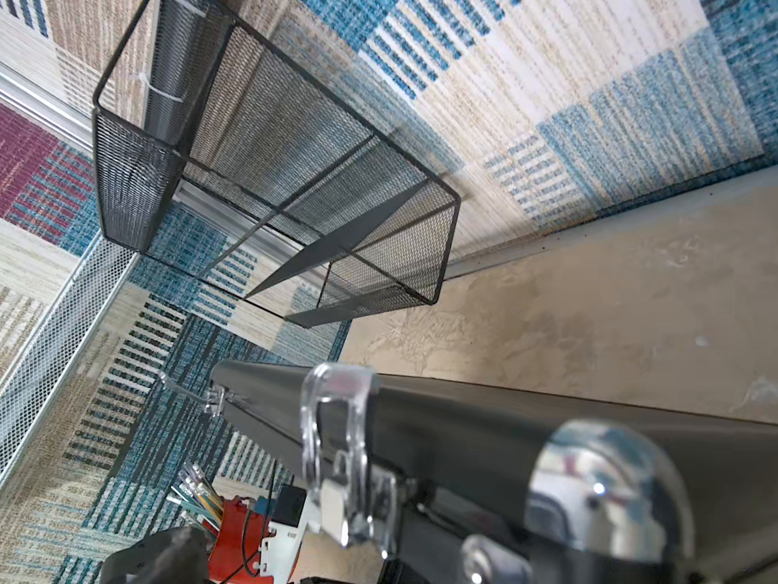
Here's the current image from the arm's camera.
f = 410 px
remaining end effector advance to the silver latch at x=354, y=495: 13 mm
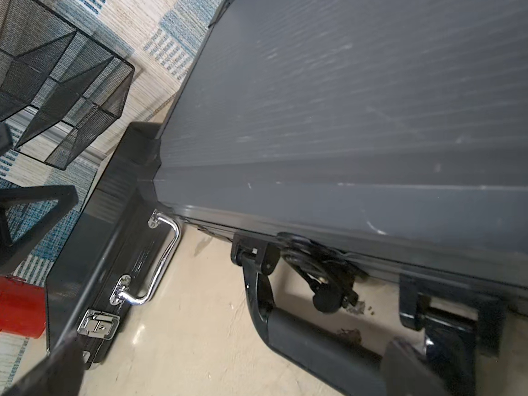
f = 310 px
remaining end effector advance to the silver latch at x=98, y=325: 190 mm
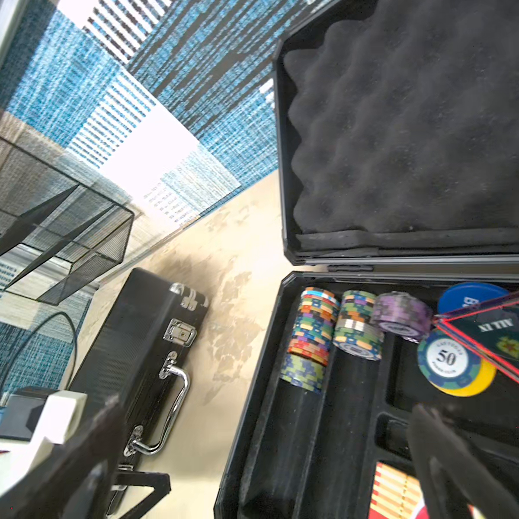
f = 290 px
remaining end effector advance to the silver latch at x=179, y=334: 260 mm
